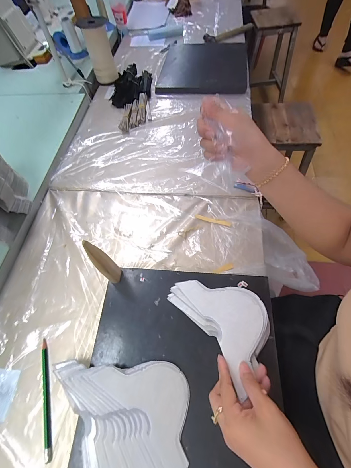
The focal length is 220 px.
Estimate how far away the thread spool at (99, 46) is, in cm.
74.4
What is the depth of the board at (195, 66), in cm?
79.7
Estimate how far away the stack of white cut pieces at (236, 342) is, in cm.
35.0
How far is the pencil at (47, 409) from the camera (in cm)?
36.7
